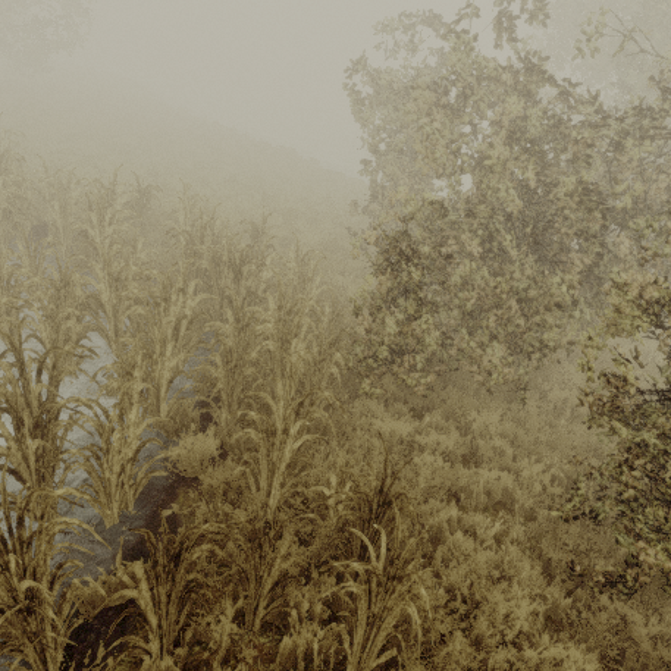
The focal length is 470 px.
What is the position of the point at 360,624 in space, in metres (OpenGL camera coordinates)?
(0.21, -2.21, -3.84)

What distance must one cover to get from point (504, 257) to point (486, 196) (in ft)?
4.47

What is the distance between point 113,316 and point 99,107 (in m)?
24.2

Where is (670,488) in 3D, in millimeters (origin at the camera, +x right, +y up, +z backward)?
(2898, -1299, -4009)

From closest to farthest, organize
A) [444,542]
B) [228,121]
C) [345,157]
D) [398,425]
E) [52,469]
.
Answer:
[52,469] < [444,542] < [398,425] < [345,157] < [228,121]

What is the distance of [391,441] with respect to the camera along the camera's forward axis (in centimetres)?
651

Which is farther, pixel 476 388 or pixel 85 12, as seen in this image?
pixel 85 12

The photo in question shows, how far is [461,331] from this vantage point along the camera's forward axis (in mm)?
7217

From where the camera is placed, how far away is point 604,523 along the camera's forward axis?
617cm

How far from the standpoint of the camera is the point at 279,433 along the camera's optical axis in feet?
16.2

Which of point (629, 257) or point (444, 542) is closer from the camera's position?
point (444, 542)

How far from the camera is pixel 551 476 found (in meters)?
6.45

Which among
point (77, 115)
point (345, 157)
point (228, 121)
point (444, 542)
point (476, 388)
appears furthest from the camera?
point (228, 121)

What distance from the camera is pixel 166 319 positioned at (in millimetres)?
6414

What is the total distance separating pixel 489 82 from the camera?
281 inches

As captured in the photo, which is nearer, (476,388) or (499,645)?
(499,645)

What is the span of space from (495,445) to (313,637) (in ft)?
11.7

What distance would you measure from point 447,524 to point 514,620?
1.10 m

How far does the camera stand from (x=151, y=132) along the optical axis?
22121mm

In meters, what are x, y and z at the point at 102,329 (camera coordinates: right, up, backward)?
(-3.49, 0.14, -7.33)

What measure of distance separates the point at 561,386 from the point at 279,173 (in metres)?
15.6

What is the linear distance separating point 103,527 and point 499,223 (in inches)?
238
